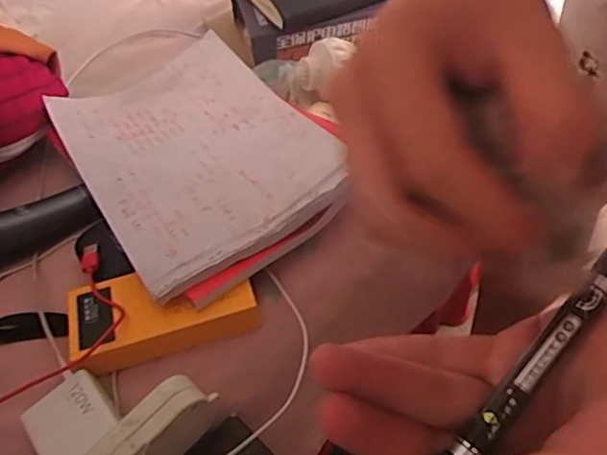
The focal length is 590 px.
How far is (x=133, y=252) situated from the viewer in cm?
48.1

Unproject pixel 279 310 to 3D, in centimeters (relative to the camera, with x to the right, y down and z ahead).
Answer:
(-2.0, 6.9, 49.4)

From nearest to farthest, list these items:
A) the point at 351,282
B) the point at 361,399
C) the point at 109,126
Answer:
the point at 361,399, the point at 351,282, the point at 109,126

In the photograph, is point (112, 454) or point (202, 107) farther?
point (202, 107)

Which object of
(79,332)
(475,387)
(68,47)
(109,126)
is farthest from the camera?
(68,47)

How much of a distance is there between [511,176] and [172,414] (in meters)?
0.302

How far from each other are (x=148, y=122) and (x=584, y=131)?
0.505 meters

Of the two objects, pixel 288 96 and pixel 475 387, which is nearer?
pixel 475 387

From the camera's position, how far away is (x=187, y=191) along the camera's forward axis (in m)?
0.530

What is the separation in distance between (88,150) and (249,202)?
180mm

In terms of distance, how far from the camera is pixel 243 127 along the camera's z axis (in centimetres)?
58.6

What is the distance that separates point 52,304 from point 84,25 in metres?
0.412

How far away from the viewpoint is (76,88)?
715 mm

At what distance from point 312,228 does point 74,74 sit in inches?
16.01

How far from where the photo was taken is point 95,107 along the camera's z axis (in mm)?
630

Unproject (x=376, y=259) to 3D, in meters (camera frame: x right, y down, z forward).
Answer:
(0.067, 0.029, 0.541)

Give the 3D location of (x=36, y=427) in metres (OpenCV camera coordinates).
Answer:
(-0.188, 0.141, 0.417)

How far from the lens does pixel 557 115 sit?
0.174 metres

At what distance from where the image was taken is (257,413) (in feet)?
1.587

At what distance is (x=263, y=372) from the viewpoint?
19.08 inches

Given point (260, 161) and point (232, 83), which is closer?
point (260, 161)

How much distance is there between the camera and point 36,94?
23.74 inches

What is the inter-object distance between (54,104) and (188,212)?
22.1 centimetres
